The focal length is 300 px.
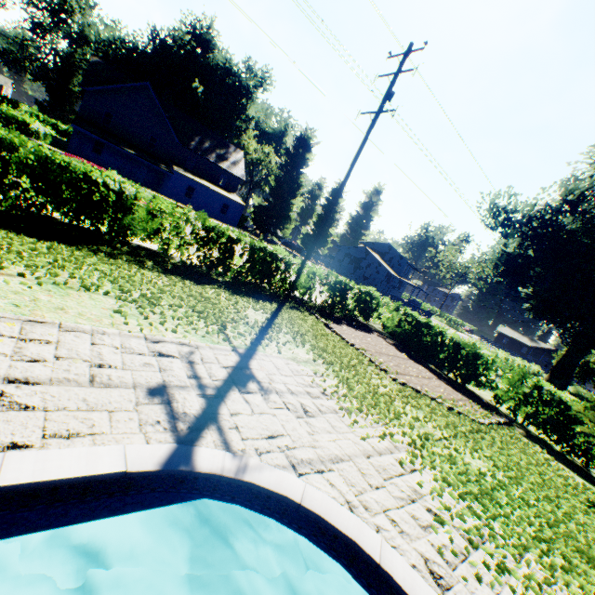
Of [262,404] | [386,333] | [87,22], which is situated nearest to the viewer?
[262,404]

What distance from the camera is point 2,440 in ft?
7.97

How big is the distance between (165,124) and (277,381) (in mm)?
43324

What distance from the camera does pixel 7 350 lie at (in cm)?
332

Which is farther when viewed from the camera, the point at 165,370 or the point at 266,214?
the point at 266,214

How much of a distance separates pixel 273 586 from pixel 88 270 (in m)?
6.23

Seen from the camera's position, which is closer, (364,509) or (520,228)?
(364,509)

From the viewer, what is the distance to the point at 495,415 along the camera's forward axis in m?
10.8

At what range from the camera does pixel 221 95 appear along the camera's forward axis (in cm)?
5288

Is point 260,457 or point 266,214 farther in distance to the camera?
point 266,214

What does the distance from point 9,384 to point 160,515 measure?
2.00 meters

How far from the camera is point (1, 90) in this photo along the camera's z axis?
7862cm

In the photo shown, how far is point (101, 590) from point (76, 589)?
0.28 metres

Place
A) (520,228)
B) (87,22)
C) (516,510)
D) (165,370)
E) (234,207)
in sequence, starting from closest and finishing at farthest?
(165,370) < (516,510) < (520,228) < (234,207) < (87,22)

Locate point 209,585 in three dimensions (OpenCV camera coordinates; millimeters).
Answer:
(-1028, 3366, 3480)

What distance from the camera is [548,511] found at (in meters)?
5.55

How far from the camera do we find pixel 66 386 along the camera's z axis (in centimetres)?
323

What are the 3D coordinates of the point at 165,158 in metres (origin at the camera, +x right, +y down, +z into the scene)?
(-17.45, -18.44, 39.47)

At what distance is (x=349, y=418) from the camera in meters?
5.46

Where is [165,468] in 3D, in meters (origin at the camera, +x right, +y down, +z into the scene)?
(-1.26, 1.62, 2.82)

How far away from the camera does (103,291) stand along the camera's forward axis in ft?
18.7

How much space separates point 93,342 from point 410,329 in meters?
13.6

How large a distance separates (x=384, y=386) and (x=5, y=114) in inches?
1015
